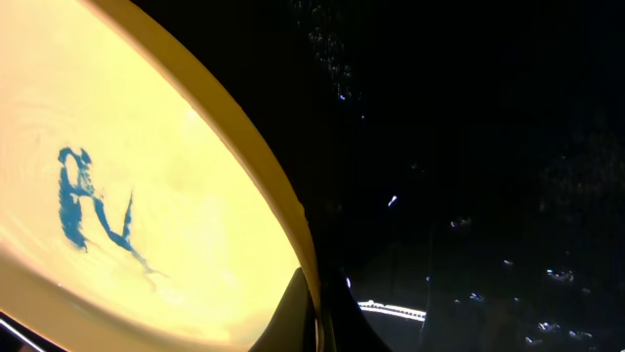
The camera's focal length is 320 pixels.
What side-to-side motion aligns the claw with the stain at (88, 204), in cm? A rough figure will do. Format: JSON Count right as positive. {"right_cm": -9}
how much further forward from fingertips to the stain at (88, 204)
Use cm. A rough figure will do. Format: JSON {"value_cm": 3}
